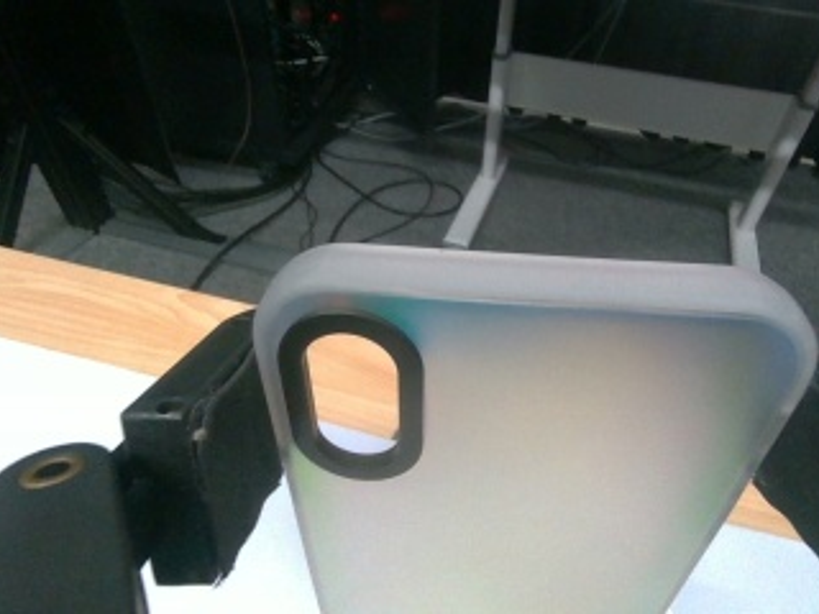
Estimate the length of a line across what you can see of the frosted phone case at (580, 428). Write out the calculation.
Real span: about 6.7 cm
Edge pixels: (275, 428), (781, 428)
Apparent span = 781 - 275 = 506 px
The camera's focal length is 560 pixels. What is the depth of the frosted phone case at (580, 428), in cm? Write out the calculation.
Distance from the camera = focal length * real span / apparent span = 560 * 6.7 / 506 = 7.4 cm
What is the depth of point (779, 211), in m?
1.714
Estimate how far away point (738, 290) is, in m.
0.063
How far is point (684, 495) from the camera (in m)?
0.079
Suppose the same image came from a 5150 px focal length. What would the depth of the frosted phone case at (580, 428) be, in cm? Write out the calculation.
Distance from the camera = focal length * real span / apparent span = 5150 * 6.7 / 506 = 68.2 cm
